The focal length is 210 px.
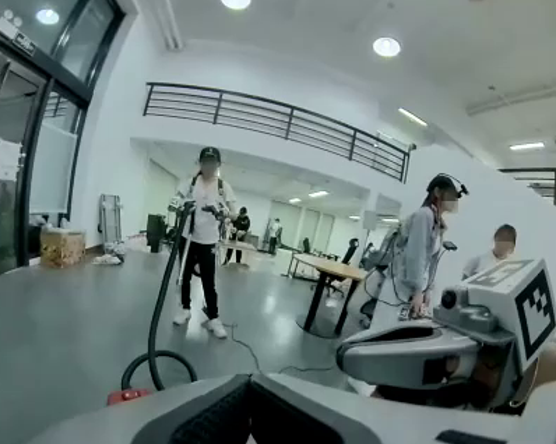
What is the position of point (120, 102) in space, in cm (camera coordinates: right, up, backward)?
(-274.9, 237.8, -317.5)

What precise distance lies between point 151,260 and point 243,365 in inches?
119.59

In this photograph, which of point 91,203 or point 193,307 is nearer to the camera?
point 193,307

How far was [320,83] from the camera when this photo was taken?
4.90 metres

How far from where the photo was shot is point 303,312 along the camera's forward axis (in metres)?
2.68

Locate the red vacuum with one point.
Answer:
[129,395]

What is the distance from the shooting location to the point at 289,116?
462.6cm

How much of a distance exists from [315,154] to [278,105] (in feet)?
4.37

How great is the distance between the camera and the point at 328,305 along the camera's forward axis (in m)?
3.25

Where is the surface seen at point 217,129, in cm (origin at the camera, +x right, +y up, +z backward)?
(-121.5, 199.0, -430.8)

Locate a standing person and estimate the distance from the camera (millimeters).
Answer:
(203,245), 1740 millimeters

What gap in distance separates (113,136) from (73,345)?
3732mm

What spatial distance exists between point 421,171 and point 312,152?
8.966 feet

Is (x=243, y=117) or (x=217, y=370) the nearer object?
(x=217, y=370)

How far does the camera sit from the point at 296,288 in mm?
3872

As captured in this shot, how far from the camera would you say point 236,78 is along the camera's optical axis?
175.14 inches

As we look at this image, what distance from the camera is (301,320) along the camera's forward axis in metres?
2.39

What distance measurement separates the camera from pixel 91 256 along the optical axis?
2752 millimetres

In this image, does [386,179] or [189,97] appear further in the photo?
[386,179]
